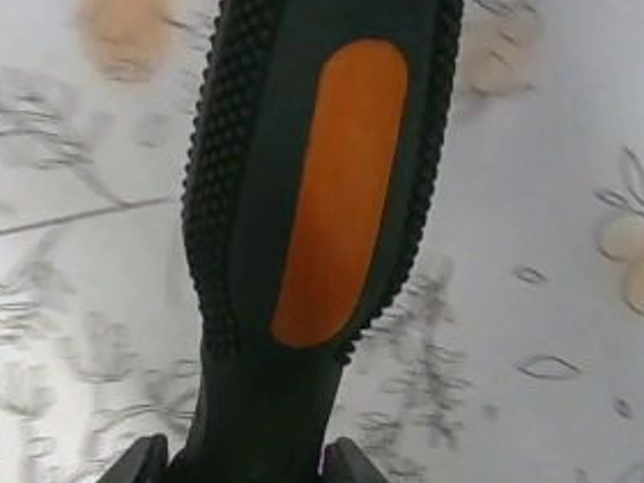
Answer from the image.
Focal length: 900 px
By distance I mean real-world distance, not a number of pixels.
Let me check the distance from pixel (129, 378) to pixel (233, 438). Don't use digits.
three inches
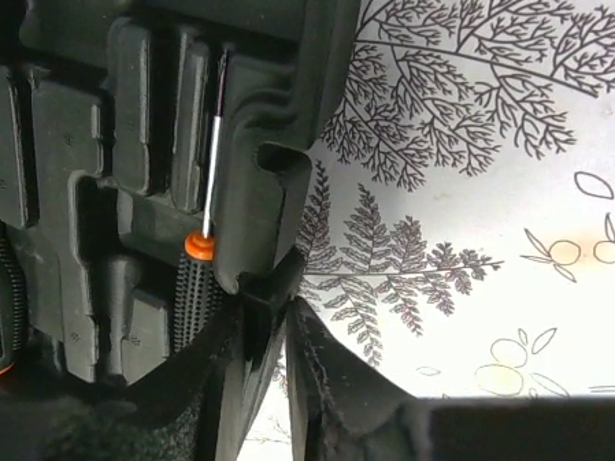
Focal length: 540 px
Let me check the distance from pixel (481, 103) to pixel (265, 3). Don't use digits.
two inches
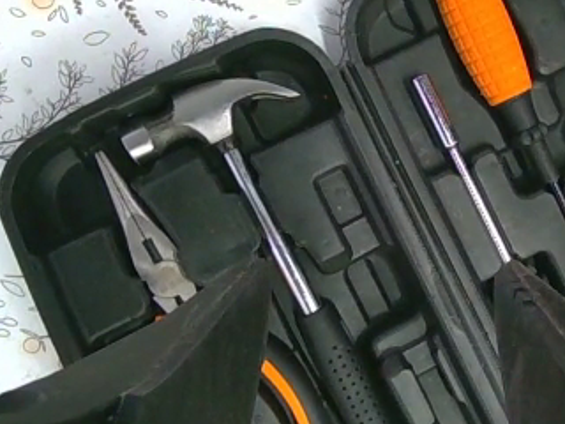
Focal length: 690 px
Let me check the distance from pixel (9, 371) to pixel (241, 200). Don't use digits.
five inches
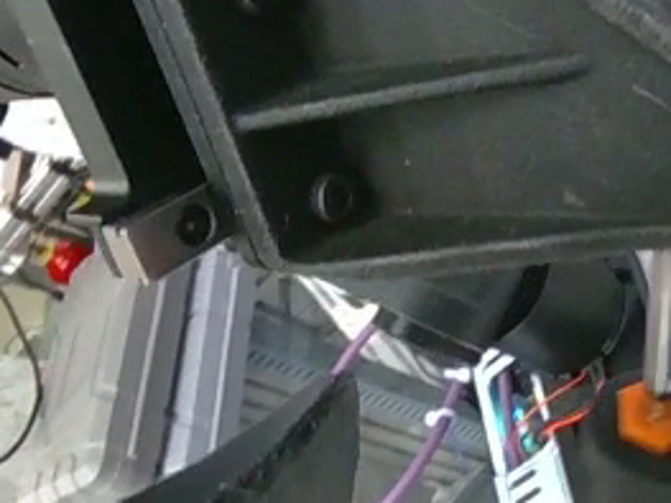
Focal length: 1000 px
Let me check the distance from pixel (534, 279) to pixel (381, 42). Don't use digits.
twelve inches
